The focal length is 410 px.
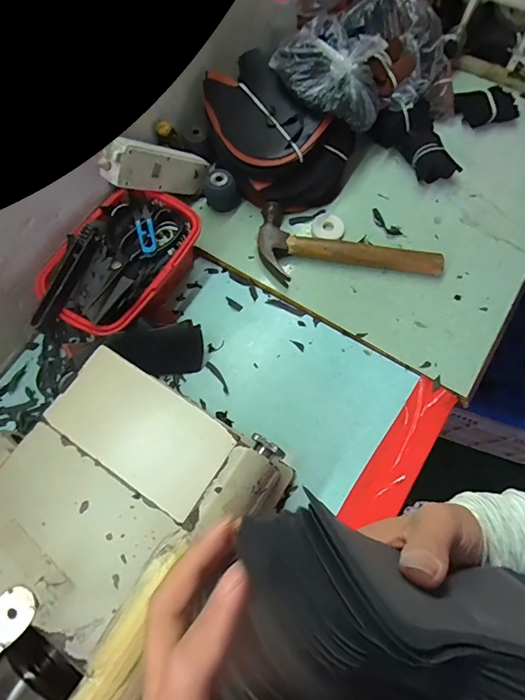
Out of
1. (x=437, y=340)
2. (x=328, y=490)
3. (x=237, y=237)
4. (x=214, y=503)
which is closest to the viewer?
(x=214, y=503)

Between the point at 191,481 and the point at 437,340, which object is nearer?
the point at 191,481

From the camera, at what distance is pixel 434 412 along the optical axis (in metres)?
0.522

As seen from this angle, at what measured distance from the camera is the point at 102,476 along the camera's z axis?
0.380m

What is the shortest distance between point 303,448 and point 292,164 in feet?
1.354

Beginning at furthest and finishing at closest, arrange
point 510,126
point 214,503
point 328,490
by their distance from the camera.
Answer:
point 510,126
point 328,490
point 214,503

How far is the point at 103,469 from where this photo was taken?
0.382 meters

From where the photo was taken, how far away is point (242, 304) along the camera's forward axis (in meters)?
0.597

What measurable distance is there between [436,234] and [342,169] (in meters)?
0.177

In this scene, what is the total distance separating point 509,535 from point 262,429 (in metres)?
0.316

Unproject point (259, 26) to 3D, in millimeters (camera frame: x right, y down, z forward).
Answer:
(-4, -564, 713)

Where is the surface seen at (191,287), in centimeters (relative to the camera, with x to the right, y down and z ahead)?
(-10.7, -9.3, 61.5)

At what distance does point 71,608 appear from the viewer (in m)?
0.343

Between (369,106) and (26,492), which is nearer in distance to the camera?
(26,492)

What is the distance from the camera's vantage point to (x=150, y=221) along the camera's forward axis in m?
0.552

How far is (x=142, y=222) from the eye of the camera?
0.552 metres

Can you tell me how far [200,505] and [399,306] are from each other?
38.6cm

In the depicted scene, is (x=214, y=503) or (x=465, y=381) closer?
(x=214, y=503)

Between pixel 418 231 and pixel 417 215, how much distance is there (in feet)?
0.092

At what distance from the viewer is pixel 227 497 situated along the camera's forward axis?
14.53 inches

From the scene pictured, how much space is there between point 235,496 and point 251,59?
24.14 inches

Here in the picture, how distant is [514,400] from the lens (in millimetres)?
1262

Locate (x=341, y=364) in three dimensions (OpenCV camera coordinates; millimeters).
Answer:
(109, 20, 562)
